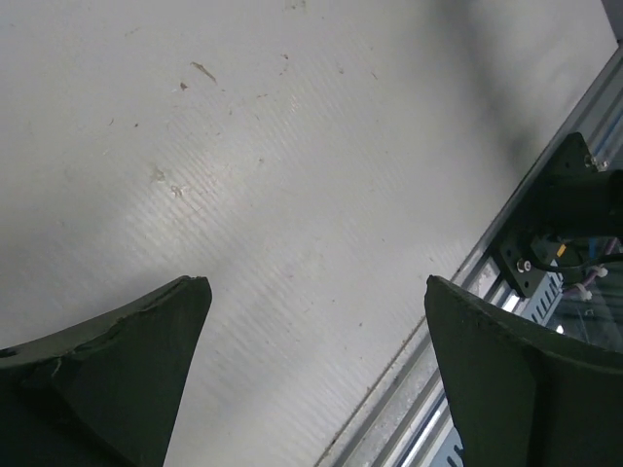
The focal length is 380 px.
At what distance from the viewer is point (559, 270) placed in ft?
1.168

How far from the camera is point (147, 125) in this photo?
203 mm

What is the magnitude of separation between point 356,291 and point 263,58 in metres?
0.164

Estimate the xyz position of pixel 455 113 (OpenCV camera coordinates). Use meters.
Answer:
(0.121, -0.105, 0.322)

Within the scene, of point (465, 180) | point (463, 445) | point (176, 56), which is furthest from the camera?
point (465, 180)

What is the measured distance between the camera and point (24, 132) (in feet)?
0.578

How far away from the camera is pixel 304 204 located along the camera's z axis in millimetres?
248

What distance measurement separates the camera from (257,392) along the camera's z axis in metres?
0.229

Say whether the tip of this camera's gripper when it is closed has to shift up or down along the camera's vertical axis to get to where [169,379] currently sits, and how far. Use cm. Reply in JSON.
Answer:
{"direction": "down", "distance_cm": 2.6}

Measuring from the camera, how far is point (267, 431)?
0.231 m

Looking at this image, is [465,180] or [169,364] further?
[465,180]

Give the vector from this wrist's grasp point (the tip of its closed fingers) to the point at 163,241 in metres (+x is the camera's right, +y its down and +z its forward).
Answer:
(-0.080, -0.016, 0.055)

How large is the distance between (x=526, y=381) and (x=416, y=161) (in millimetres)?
242

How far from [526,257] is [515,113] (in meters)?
0.139

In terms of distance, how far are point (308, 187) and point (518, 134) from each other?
243 millimetres

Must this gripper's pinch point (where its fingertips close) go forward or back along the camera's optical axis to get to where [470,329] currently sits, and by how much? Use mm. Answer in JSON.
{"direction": "back", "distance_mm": 45}

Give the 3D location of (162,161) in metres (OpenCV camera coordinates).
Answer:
(-0.081, -0.041, 0.206)

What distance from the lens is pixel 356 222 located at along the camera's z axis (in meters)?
0.268

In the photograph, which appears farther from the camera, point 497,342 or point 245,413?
point 245,413

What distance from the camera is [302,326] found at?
24.5cm

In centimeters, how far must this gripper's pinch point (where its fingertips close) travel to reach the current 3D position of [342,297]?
11.5

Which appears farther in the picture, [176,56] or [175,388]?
[176,56]

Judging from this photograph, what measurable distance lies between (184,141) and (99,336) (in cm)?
14.9

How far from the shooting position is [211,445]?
0.703ft

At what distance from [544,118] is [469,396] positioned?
1.263ft

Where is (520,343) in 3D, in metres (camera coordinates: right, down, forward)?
(0.045, 0.023, 0.081)

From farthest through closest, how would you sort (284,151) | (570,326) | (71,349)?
(570,326)
(284,151)
(71,349)
